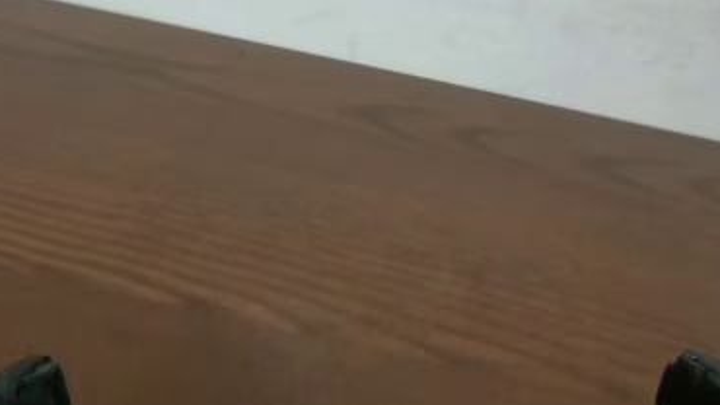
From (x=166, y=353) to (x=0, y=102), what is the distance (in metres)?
0.269

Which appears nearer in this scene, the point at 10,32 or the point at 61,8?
the point at 10,32

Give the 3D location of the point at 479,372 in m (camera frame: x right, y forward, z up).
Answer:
(0.061, 0.329, -0.087)

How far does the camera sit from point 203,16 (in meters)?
0.605

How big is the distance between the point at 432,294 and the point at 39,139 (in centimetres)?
28.3

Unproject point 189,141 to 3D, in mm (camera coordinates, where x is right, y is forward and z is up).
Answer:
(-123, 457, 45)

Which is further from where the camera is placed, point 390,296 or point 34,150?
point 34,150

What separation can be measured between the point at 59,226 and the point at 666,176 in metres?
0.470

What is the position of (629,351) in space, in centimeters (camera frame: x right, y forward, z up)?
(15.2, 35.9, -8.4)

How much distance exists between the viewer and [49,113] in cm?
45.5

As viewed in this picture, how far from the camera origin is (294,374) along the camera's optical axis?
308 millimetres

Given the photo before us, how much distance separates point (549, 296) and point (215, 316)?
7.79 inches

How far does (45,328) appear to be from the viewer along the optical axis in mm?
304

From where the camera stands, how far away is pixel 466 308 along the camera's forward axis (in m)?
0.366

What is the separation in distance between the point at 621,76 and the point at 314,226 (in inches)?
14.14

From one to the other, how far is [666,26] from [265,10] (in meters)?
0.369

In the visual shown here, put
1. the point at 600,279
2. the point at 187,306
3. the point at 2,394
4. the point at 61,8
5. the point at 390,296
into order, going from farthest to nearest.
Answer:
1. the point at 61,8
2. the point at 600,279
3. the point at 390,296
4. the point at 187,306
5. the point at 2,394

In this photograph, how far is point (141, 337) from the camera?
309 mm

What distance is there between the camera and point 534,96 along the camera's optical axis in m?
0.609

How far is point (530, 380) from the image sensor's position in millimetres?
329

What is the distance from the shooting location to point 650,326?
379mm

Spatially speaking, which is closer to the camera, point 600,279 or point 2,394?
point 2,394

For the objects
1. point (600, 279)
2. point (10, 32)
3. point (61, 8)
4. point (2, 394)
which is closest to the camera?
point (2, 394)
